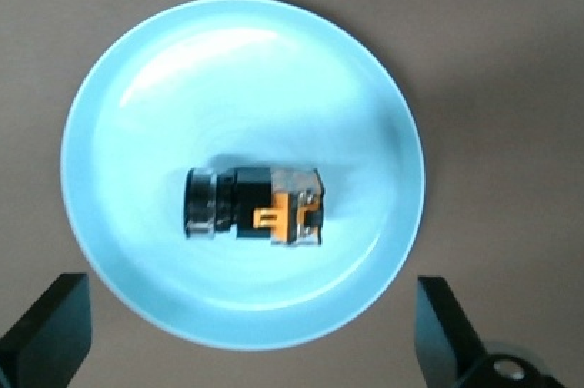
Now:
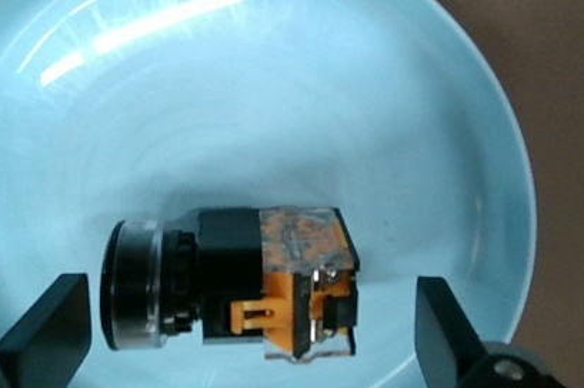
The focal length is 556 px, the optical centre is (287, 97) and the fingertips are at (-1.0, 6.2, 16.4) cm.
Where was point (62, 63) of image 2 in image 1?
[158, 79]
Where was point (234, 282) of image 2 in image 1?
[256, 199]
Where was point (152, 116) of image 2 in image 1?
[210, 110]
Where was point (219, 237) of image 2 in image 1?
[247, 176]
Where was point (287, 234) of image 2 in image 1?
[286, 178]
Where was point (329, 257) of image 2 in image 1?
[308, 188]
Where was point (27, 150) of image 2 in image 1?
[134, 128]
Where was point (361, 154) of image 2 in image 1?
[331, 137]
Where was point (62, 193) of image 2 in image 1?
[153, 155]
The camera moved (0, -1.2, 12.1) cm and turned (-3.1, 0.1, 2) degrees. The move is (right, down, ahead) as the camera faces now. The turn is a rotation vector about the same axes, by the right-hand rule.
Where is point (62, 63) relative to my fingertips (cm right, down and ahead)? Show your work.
Same point in image 1: (158, 79)
Lens distortion: small
With the camera's turn undone = (158, 79) rotated by (3.1, -0.1, -2) degrees = (156, 53)
Parallax in x = 156 - 62 = 94 px
Pixels from centre = 156 - 287 = -131 px
Depth = (focal length * move right - pixels from centre * move ahead) / parallax = (556 * 0 - (-131) * 12.1) / 94 = (0 - (-1585.1)) / 94 = 1585.1 / 94 = 16.9 cm
Right of the camera = (x - centre x) * depth / focal length = (62 - 287) * 16.9 / 556 = -6.8 cm
Down from the camera = (y - centre y) * depth / focal length = (63 - 97) * 16.9 / 556 = -1.0 cm
Offset = (right, down, depth) - fingertips = (-6.8, -1.0, 16.9) - (-1.0, 6.2, 16.4) = (-5.8, -7.2, 0.5) cm
Between the fingers? no
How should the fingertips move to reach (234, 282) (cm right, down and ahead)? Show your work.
Same point in image 1: (256, 199)
Lens distortion: small
With the camera's turn undone = (256, 199) rotated by (3.1, -0.1, -2) degrees = (258, 169)
Parallax in y = 169 - 282 = -113 px
Pixels from centre = 169 - 97 = 72 px
Depth = (focal length * move down - pixels from centre * move ahead) / parallax = (556 * (-1.2) - 72 * 12.1) / (-113) = (-667.2 - 871.2) / (-113) = -1538.4 / (-113) = 13.6 cm
Right of the camera = (x - centre x) * depth / focal length = (234 - 287) * 13.6 / 556 = -1.3 cm
Down from the camera = (y - centre y) * depth / focal length = (282 - 97) * 13.6 / 556 = 4.5 cm
Offset = (right, down, depth) - fingertips = (-1.3, 4.5, 13.6) - (-1.0, 6.2, 16.4) = (-0.3, -1.7, -2.8) cm
Between the fingers? no
